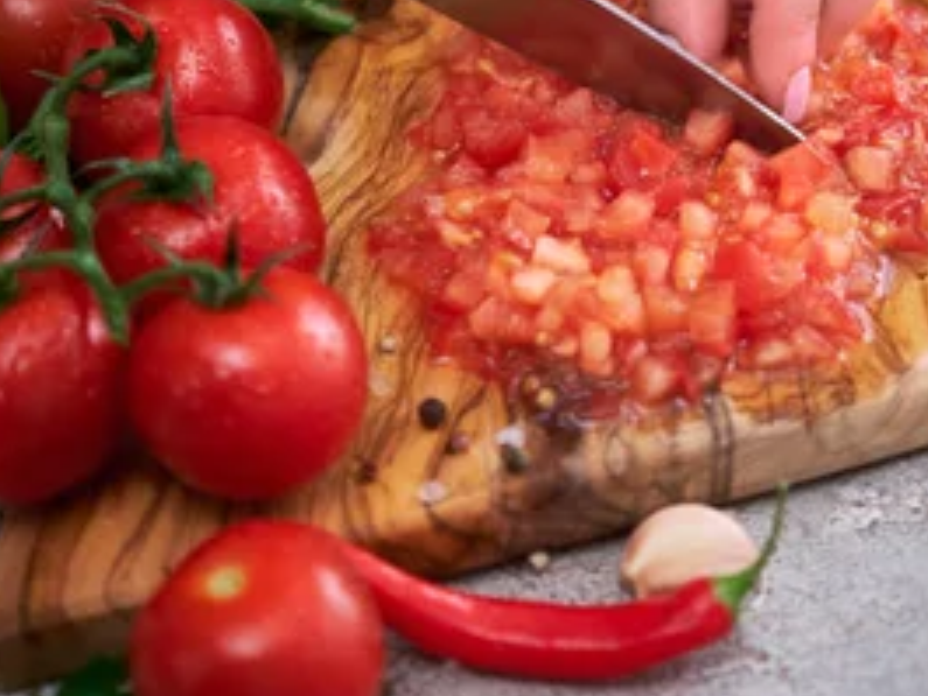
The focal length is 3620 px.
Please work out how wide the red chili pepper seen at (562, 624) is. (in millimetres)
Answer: 16
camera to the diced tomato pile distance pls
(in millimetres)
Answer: 796
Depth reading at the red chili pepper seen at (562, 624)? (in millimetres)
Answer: 741
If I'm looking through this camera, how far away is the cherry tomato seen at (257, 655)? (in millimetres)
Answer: 699
